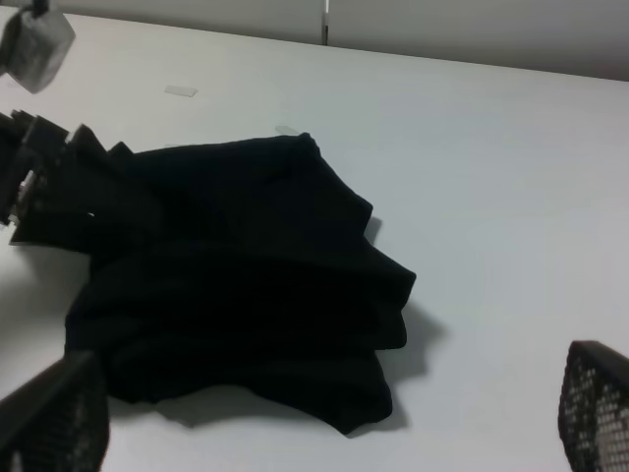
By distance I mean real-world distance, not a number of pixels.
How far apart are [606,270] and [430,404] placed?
197mm

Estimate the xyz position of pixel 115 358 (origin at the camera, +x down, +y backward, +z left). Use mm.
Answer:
(71, -351, 117)

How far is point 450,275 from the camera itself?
46.0cm

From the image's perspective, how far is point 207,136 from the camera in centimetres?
58.2

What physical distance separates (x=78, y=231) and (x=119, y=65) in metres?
0.360

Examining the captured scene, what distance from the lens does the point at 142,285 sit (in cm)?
35.6

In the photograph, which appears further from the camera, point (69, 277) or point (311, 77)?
point (311, 77)

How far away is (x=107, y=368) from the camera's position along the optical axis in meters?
0.351

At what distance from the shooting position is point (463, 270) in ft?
1.525

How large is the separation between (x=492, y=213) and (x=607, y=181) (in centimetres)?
12.4

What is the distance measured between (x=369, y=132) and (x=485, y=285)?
211mm

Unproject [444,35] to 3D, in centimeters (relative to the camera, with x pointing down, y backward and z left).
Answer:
(-22.8, -68.6, -14.6)

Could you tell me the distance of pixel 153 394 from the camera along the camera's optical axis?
35.8 cm

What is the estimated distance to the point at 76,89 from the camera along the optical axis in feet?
2.066

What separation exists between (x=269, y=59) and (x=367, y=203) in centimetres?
28.0

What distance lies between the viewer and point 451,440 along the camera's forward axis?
362mm

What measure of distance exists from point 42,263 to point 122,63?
309mm

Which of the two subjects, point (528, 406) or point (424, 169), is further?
point (424, 169)

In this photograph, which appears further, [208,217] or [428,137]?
[428,137]

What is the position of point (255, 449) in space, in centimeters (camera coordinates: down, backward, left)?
(12.4, -35.1, 3.6)

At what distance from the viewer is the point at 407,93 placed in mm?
643
